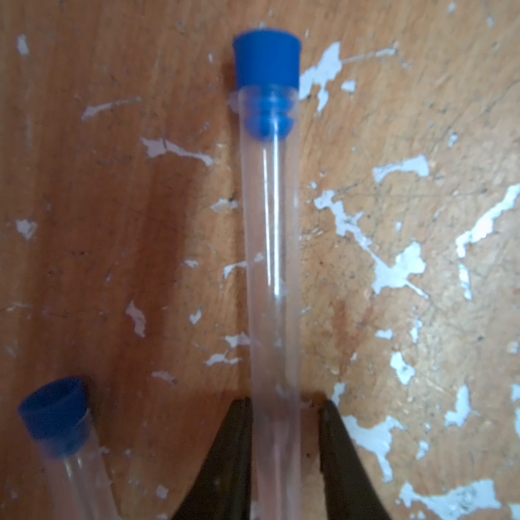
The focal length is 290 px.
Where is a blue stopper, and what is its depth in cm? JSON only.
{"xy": [53, 408], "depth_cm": 8.8}
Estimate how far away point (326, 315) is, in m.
0.087
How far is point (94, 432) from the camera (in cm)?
10.2
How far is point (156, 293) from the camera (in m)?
0.090
